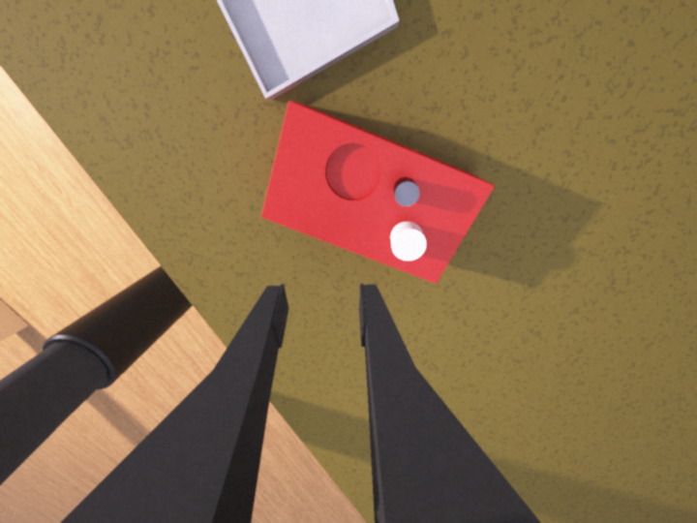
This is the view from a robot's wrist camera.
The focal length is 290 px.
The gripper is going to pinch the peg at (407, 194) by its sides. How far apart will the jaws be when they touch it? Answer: 0.6 inches
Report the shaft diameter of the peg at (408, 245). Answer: 0.9 inches
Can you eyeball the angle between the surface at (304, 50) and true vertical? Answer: 90°
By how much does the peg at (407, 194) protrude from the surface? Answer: 0.7 inches
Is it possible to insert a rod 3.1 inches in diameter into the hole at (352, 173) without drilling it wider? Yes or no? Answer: no
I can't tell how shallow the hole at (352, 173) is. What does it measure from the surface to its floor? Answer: 0.2 inches
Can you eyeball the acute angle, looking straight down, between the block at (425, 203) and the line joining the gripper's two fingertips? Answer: 21°
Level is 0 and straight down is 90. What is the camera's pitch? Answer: 64°
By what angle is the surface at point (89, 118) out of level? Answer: 0°
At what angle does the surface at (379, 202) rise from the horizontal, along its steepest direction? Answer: 0°
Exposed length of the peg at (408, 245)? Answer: 0.7 inches
